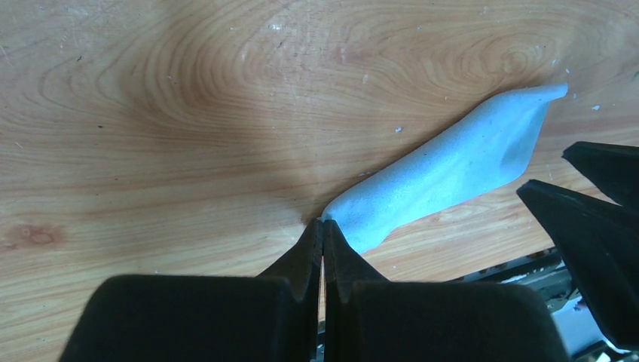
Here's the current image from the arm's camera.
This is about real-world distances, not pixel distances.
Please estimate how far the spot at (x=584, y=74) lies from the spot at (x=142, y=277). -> 21.3 cm
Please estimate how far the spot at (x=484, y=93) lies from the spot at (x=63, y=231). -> 18.1 cm
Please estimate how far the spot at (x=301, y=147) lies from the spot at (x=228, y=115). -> 3.2 cm
